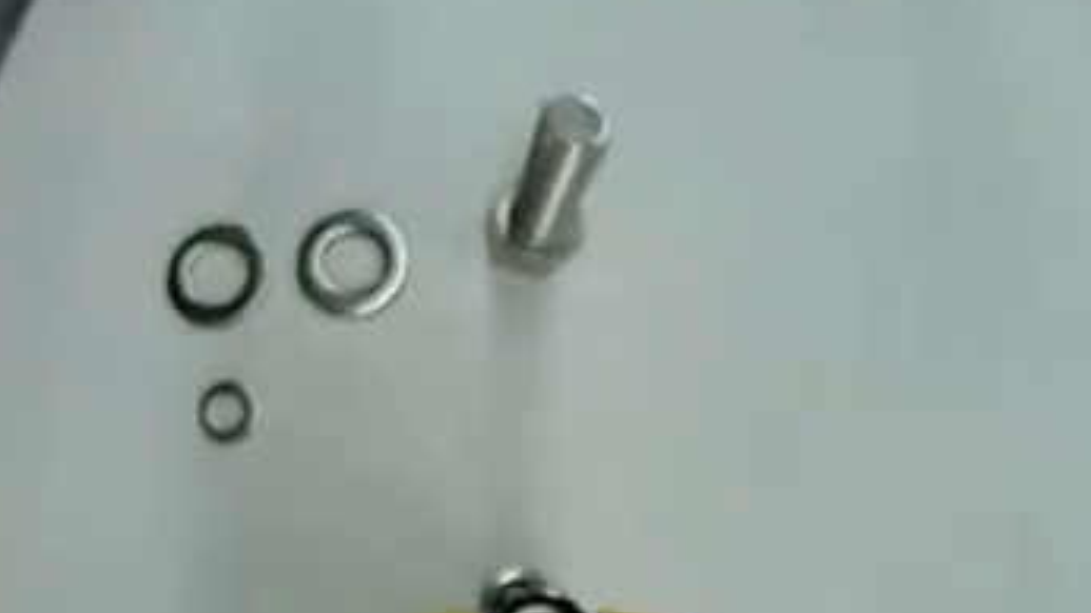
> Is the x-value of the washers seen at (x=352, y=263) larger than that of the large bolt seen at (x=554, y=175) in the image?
no
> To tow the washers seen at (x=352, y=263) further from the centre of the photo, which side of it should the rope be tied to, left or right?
left
